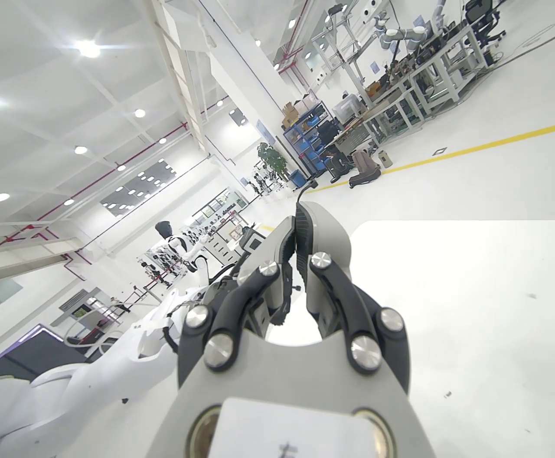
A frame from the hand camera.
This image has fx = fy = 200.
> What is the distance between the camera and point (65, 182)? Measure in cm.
490.1cm
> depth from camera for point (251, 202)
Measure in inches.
247.3in
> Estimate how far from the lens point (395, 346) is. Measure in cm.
6.2cm
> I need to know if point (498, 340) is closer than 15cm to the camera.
Nope
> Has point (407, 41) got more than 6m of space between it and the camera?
Nope
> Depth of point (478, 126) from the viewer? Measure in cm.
206.0cm
